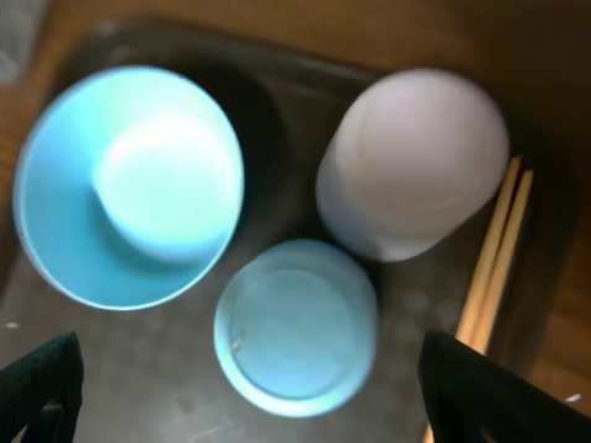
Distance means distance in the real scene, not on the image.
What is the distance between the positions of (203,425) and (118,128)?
0.177 meters

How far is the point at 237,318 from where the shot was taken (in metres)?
0.140

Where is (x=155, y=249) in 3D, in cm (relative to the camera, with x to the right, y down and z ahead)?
(-8.4, 1.6, 23.2)

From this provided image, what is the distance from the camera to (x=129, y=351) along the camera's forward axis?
22.6cm

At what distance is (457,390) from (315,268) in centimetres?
6.6

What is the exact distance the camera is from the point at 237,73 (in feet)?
0.789

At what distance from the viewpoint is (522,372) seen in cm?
21.0

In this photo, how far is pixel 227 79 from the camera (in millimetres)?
241

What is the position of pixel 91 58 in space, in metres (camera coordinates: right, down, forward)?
(-0.135, -0.108, 0.250)

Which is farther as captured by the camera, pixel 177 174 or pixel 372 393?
pixel 177 174

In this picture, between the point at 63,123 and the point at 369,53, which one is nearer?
the point at 63,123

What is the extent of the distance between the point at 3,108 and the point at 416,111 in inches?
10.66

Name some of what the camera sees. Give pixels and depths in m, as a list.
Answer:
- blue cup [293, 326]: 0.138 m

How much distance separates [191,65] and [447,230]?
0.184 meters

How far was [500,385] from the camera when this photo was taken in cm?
7.4

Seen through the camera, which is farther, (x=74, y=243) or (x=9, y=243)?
(x=9, y=243)

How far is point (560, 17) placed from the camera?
0.755 ft

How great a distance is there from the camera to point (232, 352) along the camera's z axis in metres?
0.139
